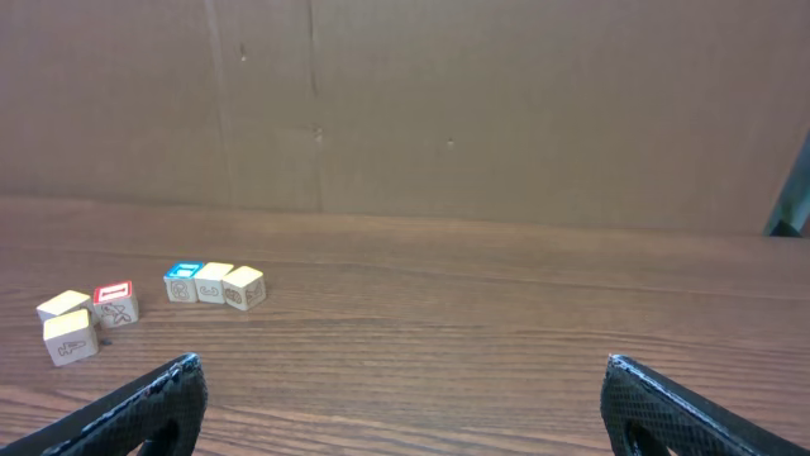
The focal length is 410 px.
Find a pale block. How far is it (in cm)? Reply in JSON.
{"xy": [209, 276], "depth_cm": 41.6}
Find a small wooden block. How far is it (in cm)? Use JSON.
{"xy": [68, 333], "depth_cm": 33.7}
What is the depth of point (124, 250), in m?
0.527
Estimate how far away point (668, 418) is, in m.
0.072
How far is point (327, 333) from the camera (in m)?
0.386
